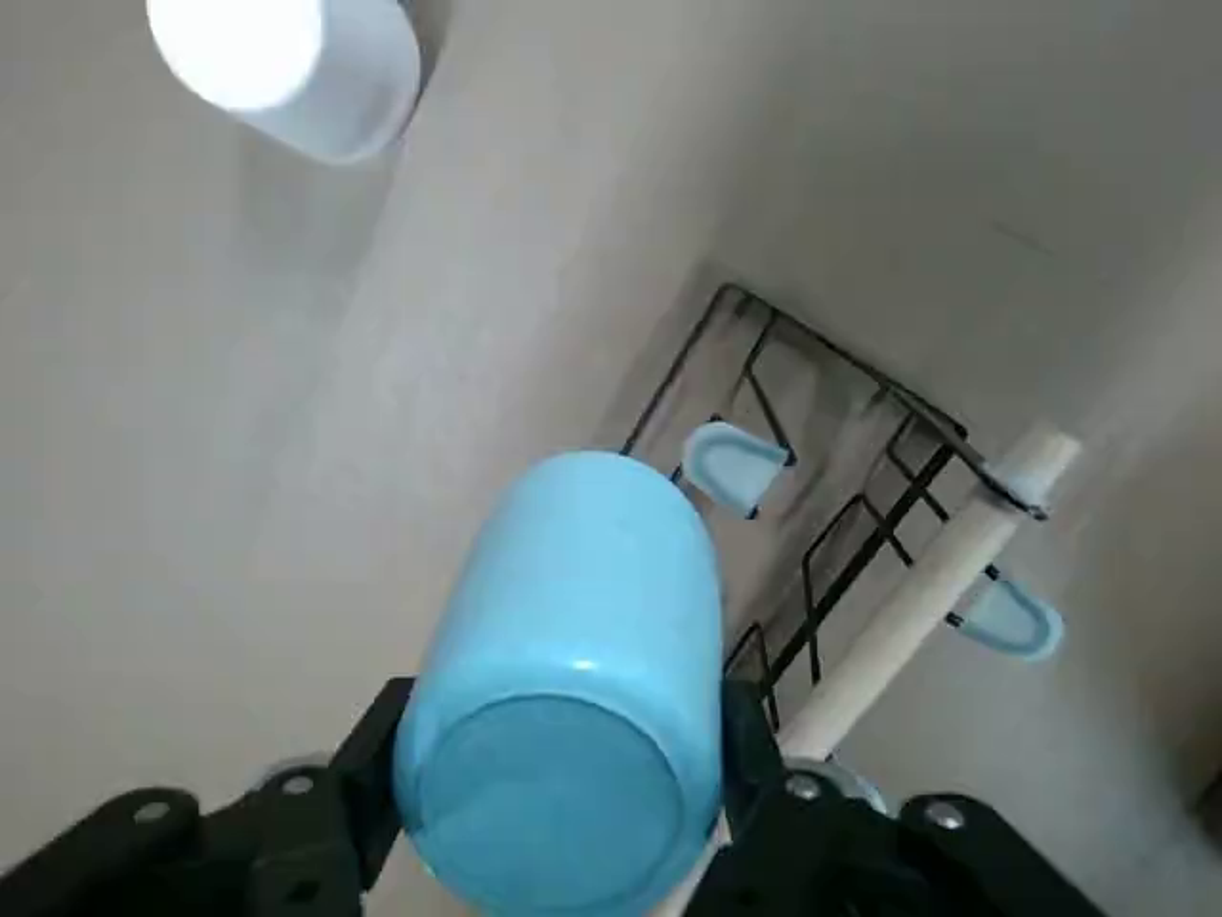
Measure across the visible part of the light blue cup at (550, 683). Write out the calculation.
True span: about 5.2 cm
Edge pixels: (418, 682), (718, 686)
Apparent span = sqrt((718 - 418)^2 + (686 - 682)^2) = 300 px
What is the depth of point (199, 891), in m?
0.095
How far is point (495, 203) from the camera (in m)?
0.321
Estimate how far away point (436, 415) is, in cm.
35.1
